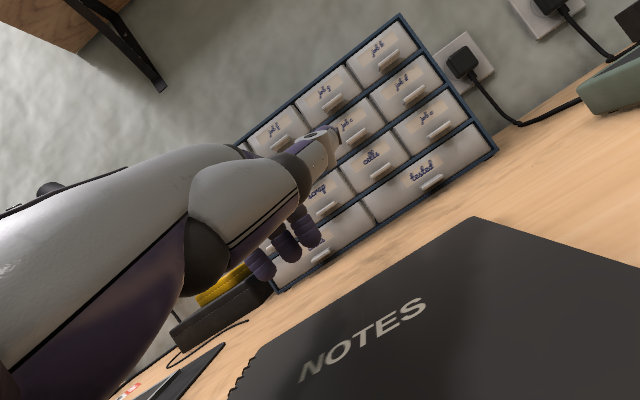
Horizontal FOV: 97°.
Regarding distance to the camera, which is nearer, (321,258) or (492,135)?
(321,258)

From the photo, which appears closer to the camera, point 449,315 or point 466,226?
point 449,315

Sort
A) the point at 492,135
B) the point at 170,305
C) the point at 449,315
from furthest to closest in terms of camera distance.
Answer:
1. the point at 492,135
2. the point at 449,315
3. the point at 170,305

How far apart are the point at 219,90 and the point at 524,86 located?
0.554m

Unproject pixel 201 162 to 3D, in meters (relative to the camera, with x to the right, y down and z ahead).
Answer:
(-0.041, -0.013, 0.097)

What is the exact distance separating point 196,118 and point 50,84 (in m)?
0.358

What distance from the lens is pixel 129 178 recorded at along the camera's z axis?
0.240 feet

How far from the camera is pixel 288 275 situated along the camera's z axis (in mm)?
367

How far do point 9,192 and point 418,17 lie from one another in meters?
0.962

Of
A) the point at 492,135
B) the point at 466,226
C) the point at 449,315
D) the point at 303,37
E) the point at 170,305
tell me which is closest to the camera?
the point at 170,305

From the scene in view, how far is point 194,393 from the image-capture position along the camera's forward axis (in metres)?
0.220

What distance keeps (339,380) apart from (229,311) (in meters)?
0.358

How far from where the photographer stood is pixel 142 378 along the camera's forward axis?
482mm

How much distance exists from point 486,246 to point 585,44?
1.889ft

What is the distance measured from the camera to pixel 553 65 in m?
0.469

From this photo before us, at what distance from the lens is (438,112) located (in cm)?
32.5

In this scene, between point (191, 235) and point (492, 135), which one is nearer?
point (191, 235)

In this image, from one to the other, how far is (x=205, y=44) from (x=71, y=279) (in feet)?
2.081

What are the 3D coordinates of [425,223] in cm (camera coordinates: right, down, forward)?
(9.1, 2.0, 24.5)

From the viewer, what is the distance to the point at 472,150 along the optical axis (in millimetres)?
323

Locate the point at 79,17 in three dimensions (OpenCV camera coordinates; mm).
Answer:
(-468, -355, 550)

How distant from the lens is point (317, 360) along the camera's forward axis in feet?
0.370

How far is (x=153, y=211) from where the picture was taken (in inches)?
2.66
